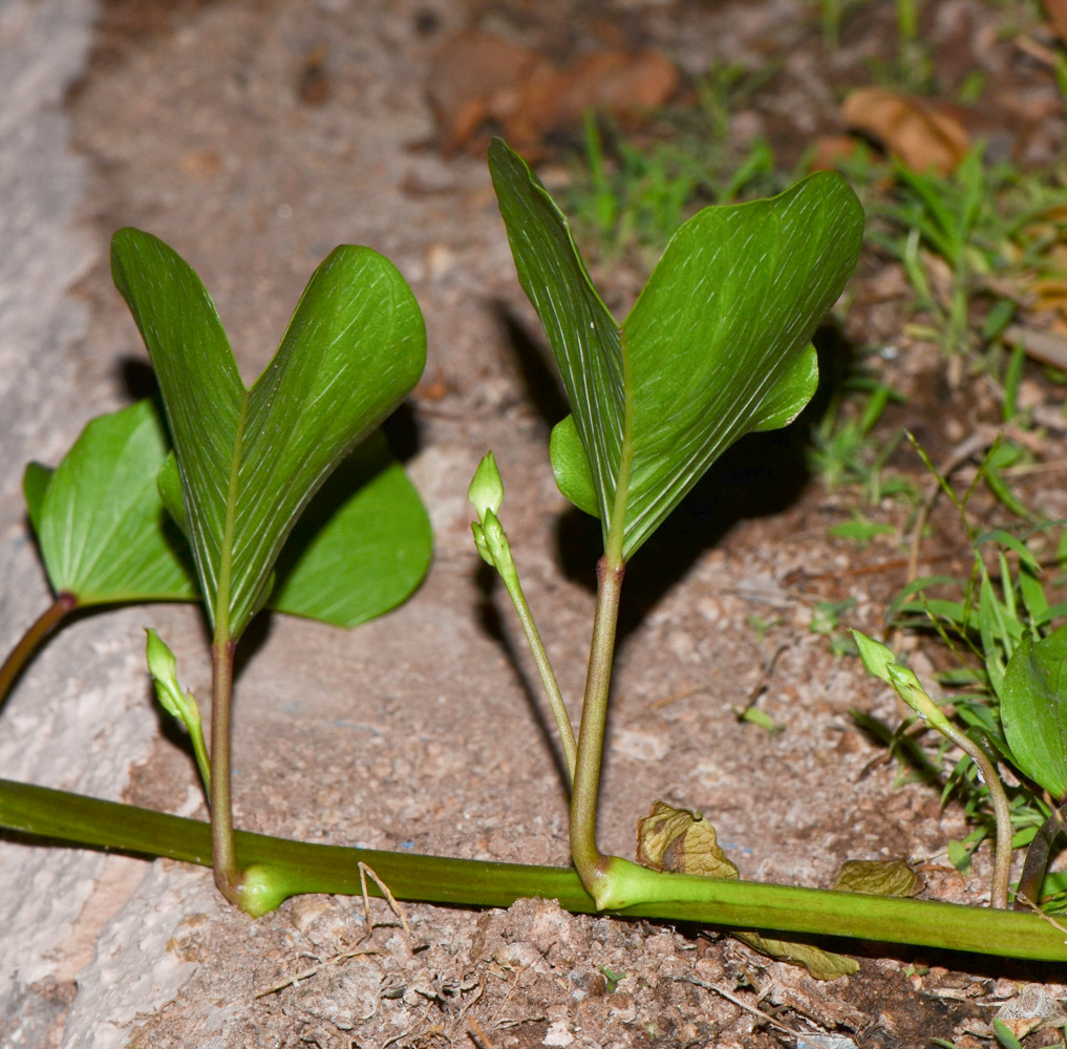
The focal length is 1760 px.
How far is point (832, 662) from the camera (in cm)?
30.9
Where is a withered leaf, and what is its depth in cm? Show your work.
Location: (709, 861)
Edge pixels: (645, 816), (833, 979)
Span in pixels = sqrt((833 - 645)**2 + (979 - 816)**2) = 249 px
Real span ~ 3.7 cm
Distance from the camera = focal length * real span / span in pixels = 1760 * 3.7 / 249 = 26.2 cm
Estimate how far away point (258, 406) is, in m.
0.25
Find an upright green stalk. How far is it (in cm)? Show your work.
Location: (593, 730)
Edge pixels: (590, 893), (606, 554)
Span in pixels = sqrt((606 - 590)**2 + (893 - 554)**2) = 339 px
Real span ~ 4.7 cm
Distance from the camera = focal length * real span / span in pixels = 1760 * 4.7 / 339 = 24.4 cm
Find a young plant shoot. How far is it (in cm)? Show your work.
Location: (669, 390)
Edge pixels: (589, 892), (711, 209)
Span in pixels = sqrt((711 - 589)**2 + (892 - 209)**2) = 694 px
Real span ~ 9.3 cm
Distance from the camera = focal length * real span / span in pixels = 1760 * 9.3 / 694 = 23.6 cm
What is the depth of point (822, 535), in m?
0.33
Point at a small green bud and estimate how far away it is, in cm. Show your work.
Location: (176, 699)
Edge pixels: (146, 626), (210, 789)
Span in pixels = sqrt((210 - 146)**2 + (789 - 626)**2) = 175 px
Real span ~ 2.5 cm
Distance from the camera = focal length * real span / span in pixels = 1760 * 2.5 / 175 = 25.1 cm
